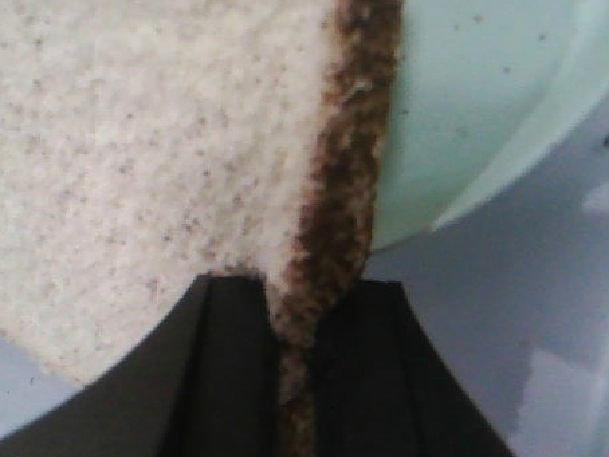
- I'm trying to tell which is farther from the camera, the spot at x=82, y=434 or the spot at x=0, y=69.
= spot at x=0, y=69
- I'm trying to tell which is farther from the camera, the spot at x=361, y=402 or the spot at x=463, y=184.
= spot at x=463, y=184
- I'm trying to tell which is farther from the camera, the spot at x=89, y=12 or the spot at x=337, y=413.
= spot at x=89, y=12
- What distance separates the spot at x=488, y=107 from the camera (inches)? Roughly is fine. Just the number.
= 5
- How far from the spot at x=463, y=184 is the spot at x=361, y=402 (inches)? Roughly is fine. Just the number.
= 2
